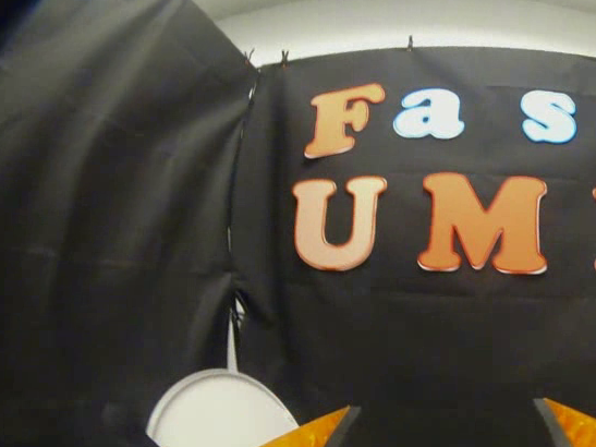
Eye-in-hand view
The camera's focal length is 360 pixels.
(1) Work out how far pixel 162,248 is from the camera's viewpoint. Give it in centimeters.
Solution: 114.7 cm.
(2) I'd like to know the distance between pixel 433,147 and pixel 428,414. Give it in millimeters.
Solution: 1020 mm.
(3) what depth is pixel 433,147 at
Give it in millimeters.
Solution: 1124 mm.
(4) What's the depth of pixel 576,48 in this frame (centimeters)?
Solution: 132.2 cm.
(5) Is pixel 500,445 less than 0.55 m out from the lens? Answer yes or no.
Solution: No.
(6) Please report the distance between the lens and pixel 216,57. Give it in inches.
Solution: 52.2 in.
